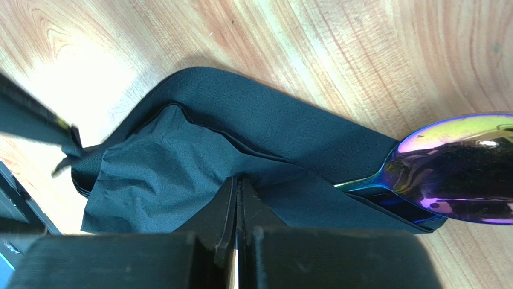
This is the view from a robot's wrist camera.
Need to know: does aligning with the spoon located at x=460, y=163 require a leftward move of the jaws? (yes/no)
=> no
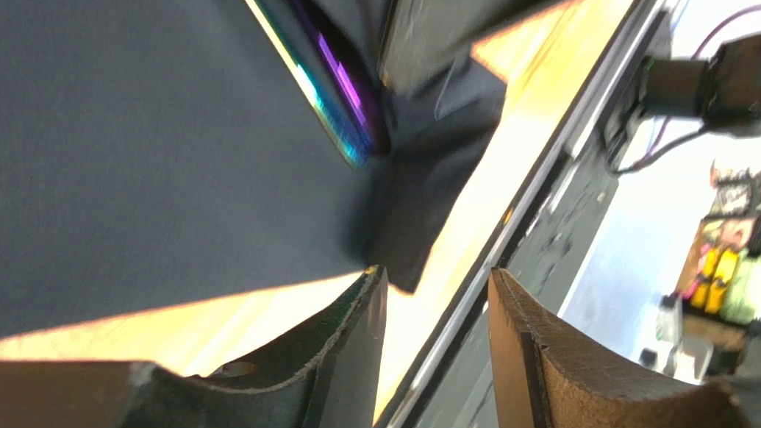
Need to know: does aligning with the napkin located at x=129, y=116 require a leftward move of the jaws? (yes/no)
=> yes
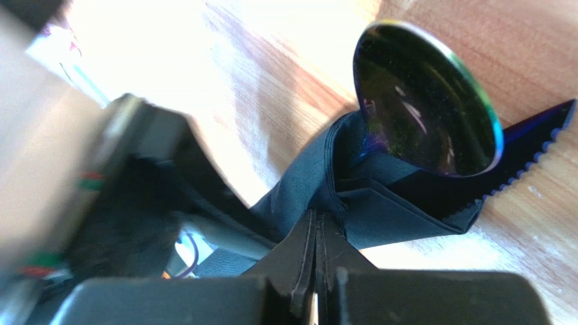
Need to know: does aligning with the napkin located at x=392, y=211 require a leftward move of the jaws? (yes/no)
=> no
